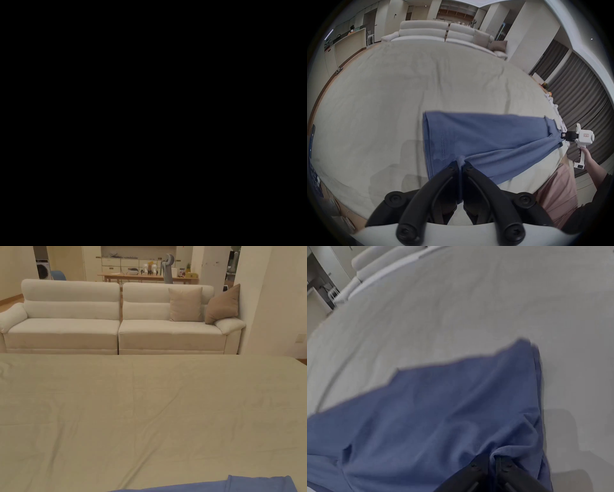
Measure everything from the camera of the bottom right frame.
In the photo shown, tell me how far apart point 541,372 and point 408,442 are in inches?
6.53

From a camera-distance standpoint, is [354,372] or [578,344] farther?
[354,372]

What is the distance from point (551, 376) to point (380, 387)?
245 millimetres

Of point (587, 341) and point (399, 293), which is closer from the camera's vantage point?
point (587, 341)

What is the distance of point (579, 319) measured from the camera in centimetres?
19.6

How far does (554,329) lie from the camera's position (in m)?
0.202

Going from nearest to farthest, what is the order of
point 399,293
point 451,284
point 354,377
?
point 354,377 → point 451,284 → point 399,293

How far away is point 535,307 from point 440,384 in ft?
0.612

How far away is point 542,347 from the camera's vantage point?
0.192 metres

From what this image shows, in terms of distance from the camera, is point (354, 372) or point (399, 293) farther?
point (399, 293)

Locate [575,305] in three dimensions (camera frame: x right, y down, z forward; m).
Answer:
(0.178, -0.108, 0.214)

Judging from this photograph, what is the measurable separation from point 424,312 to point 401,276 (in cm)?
44.4

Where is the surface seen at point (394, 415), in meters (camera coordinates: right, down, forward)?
(-0.084, 0.056, 0.196)

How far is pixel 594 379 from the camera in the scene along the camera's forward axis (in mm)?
144

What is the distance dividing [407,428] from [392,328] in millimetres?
254

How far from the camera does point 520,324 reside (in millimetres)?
228

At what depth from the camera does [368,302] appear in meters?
0.590

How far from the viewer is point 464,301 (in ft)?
1.023

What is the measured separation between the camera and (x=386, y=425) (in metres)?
0.192

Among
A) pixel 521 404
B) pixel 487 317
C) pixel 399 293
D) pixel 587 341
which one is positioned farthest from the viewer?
pixel 399 293

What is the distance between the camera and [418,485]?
5.45 inches

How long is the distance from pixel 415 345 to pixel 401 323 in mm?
107

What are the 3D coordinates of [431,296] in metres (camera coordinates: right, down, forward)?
(-0.073, -0.172, 0.378)
